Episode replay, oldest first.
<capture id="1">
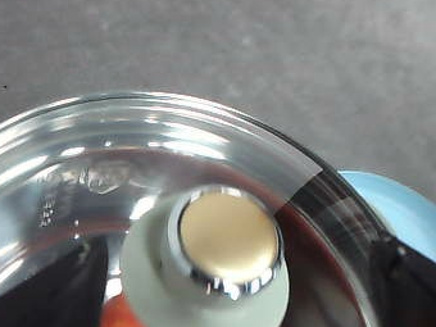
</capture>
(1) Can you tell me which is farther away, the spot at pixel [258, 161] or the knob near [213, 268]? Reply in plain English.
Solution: For the spot at pixel [258, 161] versus the knob near [213, 268], the deeper object is the spot at pixel [258, 161].
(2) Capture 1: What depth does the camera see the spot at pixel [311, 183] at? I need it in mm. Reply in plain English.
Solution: The range from the camera to the spot at pixel [311, 183] is 328 mm.
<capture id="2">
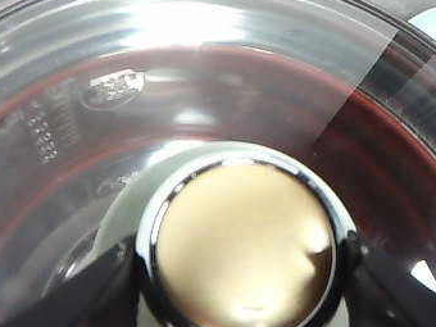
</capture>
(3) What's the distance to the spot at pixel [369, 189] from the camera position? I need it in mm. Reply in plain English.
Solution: Looking through the camera, the spot at pixel [369, 189] is about 216 mm away.
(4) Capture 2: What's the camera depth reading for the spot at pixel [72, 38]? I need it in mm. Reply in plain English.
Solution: Looking through the camera, the spot at pixel [72, 38] is about 209 mm away.
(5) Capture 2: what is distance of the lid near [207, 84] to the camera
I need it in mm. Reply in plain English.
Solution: Relative to the camera, the lid near [207, 84] sits at a depth of 219 mm.
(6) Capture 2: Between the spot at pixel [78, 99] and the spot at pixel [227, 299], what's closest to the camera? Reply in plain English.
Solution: In the comparison between the spot at pixel [78, 99] and the spot at pixel [227, 299], the closer to the camera is the spot at pixel [227, 299].
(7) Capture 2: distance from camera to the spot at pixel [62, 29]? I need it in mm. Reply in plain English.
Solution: As far as I can tell, the spot at pixel [62, 29] is 208 mm from the camera.
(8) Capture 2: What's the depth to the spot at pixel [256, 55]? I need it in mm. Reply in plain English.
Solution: The spot at pixel [256, 55] appears at a camera distance of 215 mm.
